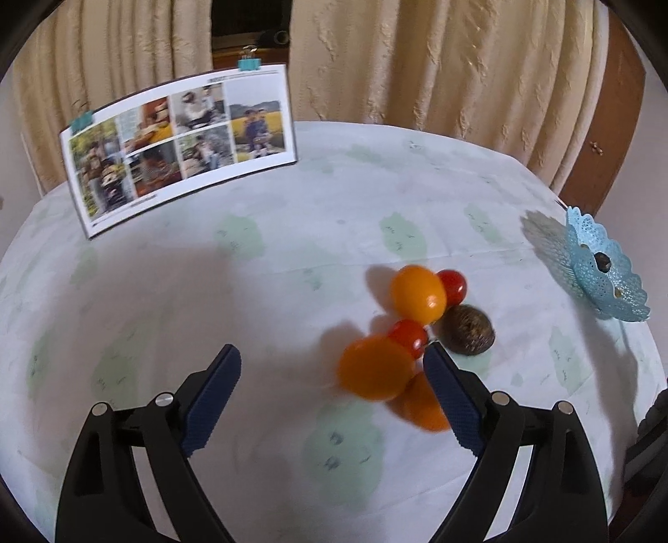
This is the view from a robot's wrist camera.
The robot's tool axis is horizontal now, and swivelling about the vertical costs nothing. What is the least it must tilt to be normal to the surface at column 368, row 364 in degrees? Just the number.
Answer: 73
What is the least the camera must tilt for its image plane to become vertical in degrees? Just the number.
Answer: 49
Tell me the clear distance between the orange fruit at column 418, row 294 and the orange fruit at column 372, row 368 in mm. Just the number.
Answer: 31
